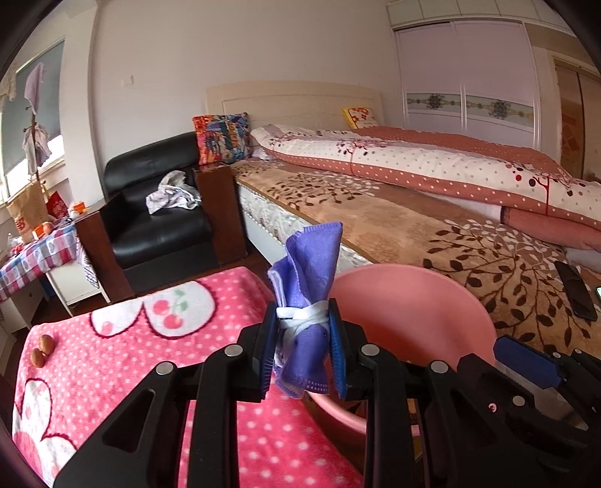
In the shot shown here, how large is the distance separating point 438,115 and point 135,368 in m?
3.029

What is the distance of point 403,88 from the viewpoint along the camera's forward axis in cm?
218.5

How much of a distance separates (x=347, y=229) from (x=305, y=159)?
60.8 cm

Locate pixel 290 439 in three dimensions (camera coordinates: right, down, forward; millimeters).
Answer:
(-9, 157, 141)

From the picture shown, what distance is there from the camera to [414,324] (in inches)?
11.94

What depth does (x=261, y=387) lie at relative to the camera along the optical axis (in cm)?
6.6

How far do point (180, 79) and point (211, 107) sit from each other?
37.6 centimetres

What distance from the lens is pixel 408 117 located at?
7.731 feet

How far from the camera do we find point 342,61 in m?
1.714

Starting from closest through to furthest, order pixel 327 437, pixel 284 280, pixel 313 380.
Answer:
pixel 313 380
pixel 284 280
pixel 327 437

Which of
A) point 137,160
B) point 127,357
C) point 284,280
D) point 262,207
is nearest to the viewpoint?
point 284,280

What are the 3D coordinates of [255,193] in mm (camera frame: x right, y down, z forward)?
(-193, -227, 953)

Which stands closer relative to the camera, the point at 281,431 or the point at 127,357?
the point at 281,431

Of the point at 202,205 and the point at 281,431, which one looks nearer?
the point at 281,431

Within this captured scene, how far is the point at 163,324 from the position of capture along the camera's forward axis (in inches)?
10.61

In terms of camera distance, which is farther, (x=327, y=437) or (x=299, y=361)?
(x=327, y=437)

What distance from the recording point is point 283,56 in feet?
4.807

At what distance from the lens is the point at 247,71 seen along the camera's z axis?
1.407 meters

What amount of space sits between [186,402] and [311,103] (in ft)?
6.797

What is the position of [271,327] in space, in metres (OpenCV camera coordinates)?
(-0.013, 0.035, 0.097)

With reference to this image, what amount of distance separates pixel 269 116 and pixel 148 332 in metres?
1.731

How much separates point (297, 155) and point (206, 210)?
52.3 centimetres

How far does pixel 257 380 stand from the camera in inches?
2.67
